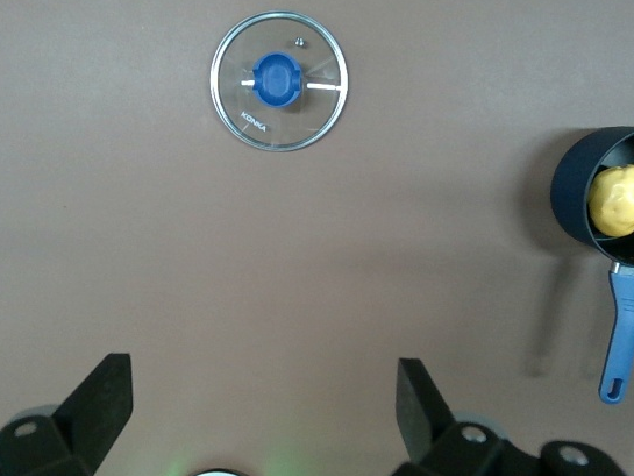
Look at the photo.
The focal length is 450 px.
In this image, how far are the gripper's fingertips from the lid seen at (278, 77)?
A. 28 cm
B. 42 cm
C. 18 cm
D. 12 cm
B.

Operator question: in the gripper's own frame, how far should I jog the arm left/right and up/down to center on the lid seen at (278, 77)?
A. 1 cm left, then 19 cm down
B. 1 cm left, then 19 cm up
B.

